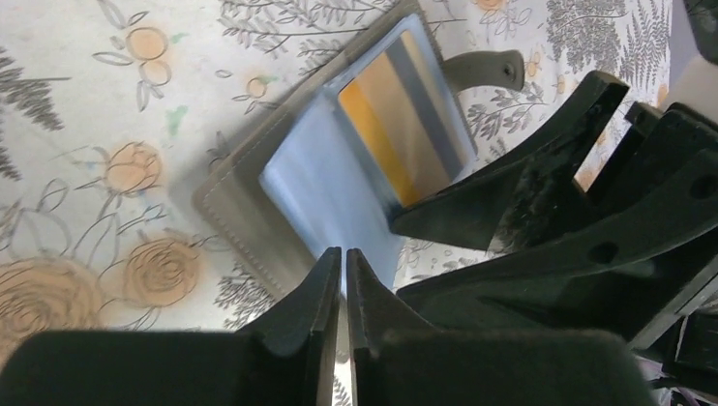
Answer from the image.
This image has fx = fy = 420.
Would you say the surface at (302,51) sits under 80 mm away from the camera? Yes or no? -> No
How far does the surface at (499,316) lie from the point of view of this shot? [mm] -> 163
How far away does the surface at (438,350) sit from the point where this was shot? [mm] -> 33
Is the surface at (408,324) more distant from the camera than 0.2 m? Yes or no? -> No
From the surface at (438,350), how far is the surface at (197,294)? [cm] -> 15.0
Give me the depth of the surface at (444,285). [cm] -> 16.1
